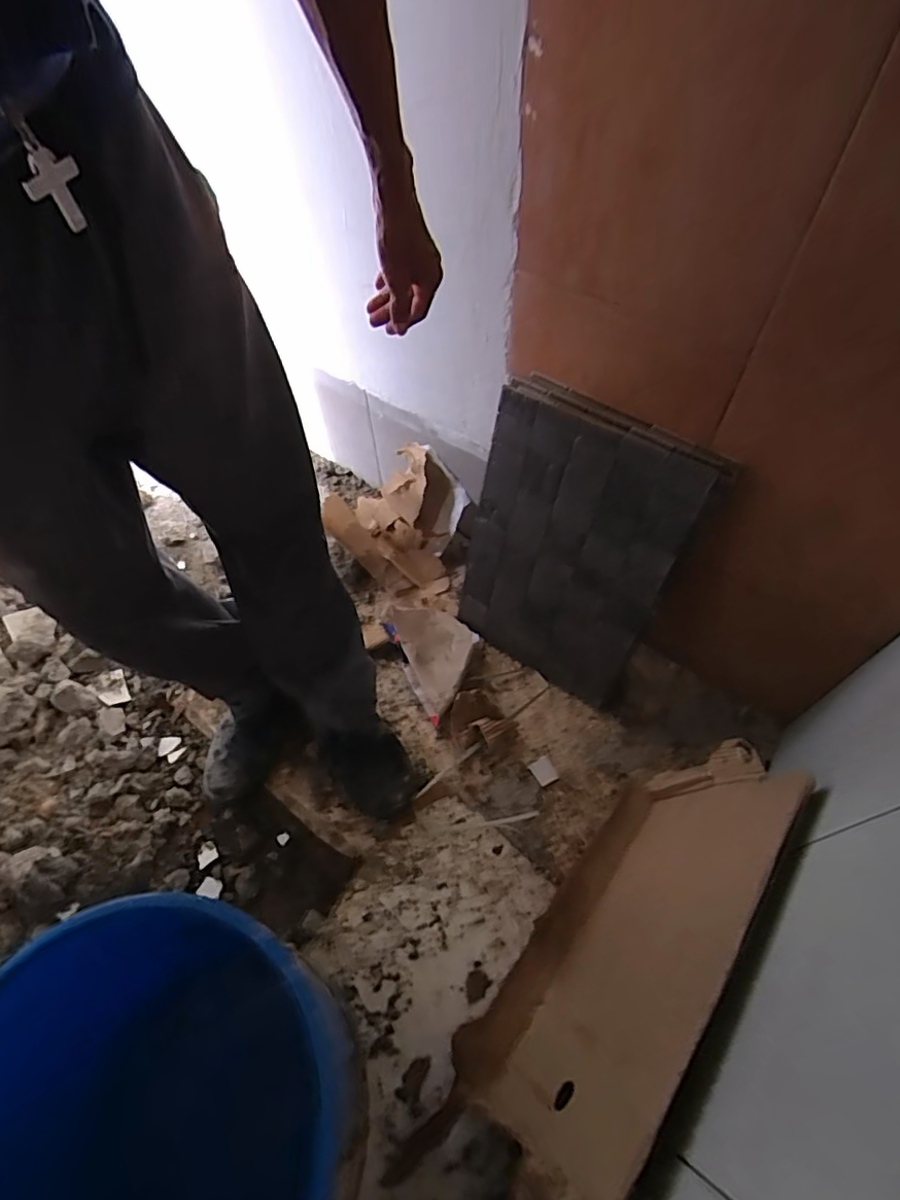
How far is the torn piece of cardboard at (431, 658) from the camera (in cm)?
101.3
